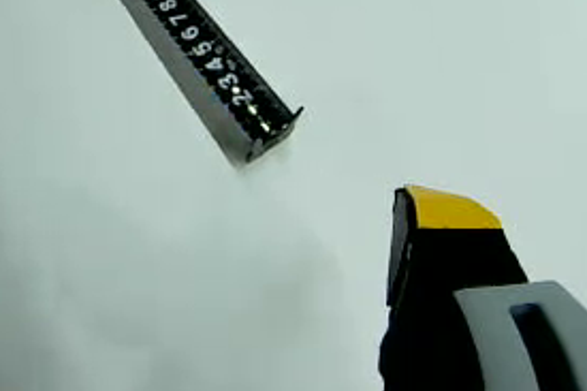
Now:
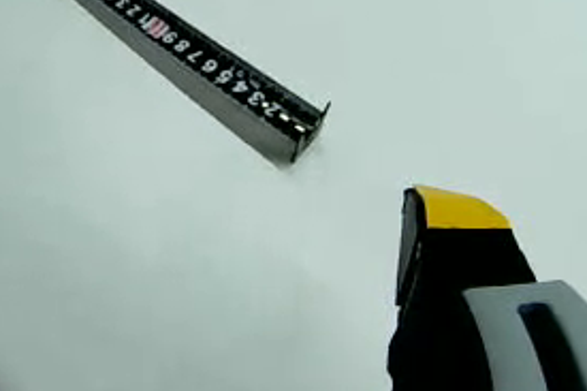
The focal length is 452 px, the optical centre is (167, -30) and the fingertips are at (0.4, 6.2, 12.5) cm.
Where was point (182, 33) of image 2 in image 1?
out of view
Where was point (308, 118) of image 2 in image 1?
[277, 118]
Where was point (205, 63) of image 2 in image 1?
[187, 29]
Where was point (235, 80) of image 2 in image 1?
[212, 55]
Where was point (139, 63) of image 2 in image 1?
[124, 15]
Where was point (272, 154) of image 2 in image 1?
[231, 149]
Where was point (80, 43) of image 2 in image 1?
out of view
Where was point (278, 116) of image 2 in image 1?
[246, 107]
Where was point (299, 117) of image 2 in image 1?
[267, 114]
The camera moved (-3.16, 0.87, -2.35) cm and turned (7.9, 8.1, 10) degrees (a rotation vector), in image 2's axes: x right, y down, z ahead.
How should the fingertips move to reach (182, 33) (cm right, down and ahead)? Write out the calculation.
Match in image 1: out of view, so can't triangulate
Depth by eye ≈ 23.8 cm
Right of the camera = (x - centre x) · depth / focal length = (182 - 167) · 23.8 / 452 = 0.8 cm
Down from the camera = (y - centre y) · depth / focal length = (33 - (-30)) · 23.8 / 452 = 3.3 cm
From the fingertips = (right, down, depth) - fingertips = (0.8, 3.3, 23.8) - (0.4, 6.2, 12.5) = (0.4, -2.9, 11.3) cm
Between the fingers? no
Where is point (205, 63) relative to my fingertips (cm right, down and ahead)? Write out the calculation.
Match in image 1: (187, 29)
Lens distortion: small
Without the rotation = (187, 29) rotated by (-7.9, -8.1, -10) degrees = (139, 95)
Disparity in x = 139 - 205 = -66 px
Pixels from centre = 139 - 167 = -28 px
Depth = (focal length · move right - pixels from centre · move ahead) / disparity = (452 · (-3.16) - (-28) · (-2.35)) / (-66) = (-1428.32 - 65.8) / (-66) = -1494.12 / (-66) = 22.6 cm
Right of the camera = (x - centre x) · depth / focal length = (205 - 167) · 22.6 / 452 = 1.9 cm
Down from the camera = (y - centre y) · depth / focal length = (63 - (-30)) · 22.6 / 452 = 4.7 cm
From the fingertips = (right, down, depth) - fingertips = (1.9, 4.7, 22.6) - (0.4, 6.2, 12.5) = (1.5, -1.5, 10.1) cm
Between the fingers? no
